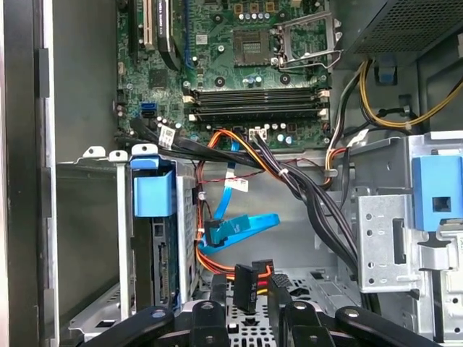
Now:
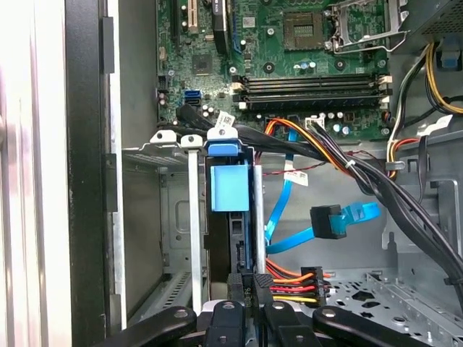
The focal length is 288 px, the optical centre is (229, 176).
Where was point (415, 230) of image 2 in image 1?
[326, 233]
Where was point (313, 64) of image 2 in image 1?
[259, 79]
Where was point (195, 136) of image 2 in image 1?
[121, 152]
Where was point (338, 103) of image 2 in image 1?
[280, 115]
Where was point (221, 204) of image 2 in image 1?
[142, 210]
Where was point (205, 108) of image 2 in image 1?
[160, 119]
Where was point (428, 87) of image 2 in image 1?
[361, 101]
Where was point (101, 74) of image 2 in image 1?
[37, 99]
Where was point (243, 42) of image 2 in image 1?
[194, 58]
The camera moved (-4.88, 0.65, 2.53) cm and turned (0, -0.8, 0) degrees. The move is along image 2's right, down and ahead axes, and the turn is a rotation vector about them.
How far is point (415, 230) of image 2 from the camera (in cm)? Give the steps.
Same point in image 1: (326, 233)
Lens distortion: small
Without the rotation = (326, 233) rotated by (0, 0.8, 0) degrees = (330, 233)
Shift in x = 330 - 415 = -85 px
Pixels from centre = 330 - 229 = 101 px
Depth = (focal length * move right - pixels from centre * move ahead) / shift = (288 * (-4.88) - 101 * 2.53) / (-85) = (-1405.44 - 255.53) / (-85) = -1660.97 / (-85) = 19.5 cm
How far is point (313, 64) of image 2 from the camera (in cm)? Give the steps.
Same point in image 1: (259, 79)
Lens distortion: small
Without the rotation = (259, 79) rotated by (0, 0.8, 0) degrees = (263, 79)
Shift in x = 263 - 313 = -50 px
Pixels from centre = 263 - 229 = 34 px
Depth = (focal length * move right - pixels from centre * move ahead) / shift = (288 * (-4.88) - 34 * 2.53) / (-50) = (-1405.44 - 86.02) / (-50) = -1491.46 / (-50) = 29.8 cm
